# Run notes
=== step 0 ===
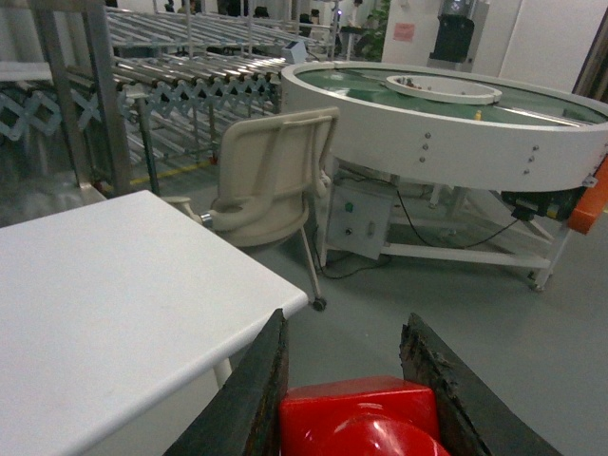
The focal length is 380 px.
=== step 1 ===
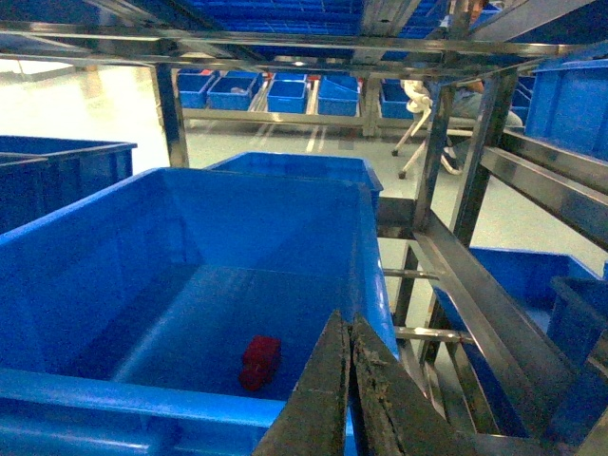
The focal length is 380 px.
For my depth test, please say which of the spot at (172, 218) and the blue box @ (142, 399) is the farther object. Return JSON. {"answer": "spot at (172, 218)"}
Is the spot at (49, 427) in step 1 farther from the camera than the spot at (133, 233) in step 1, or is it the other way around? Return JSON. {"answer": "spot at (133, 233) in step 1"}
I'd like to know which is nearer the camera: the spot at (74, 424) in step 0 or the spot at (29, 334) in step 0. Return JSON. {"answer": "spot at (74, 424) in step 0"}
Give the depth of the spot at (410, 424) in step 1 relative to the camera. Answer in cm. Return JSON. {"answer_cm": 6.5}
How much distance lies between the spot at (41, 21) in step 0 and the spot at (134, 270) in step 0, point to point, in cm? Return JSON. {"answer_cm": 104.4}
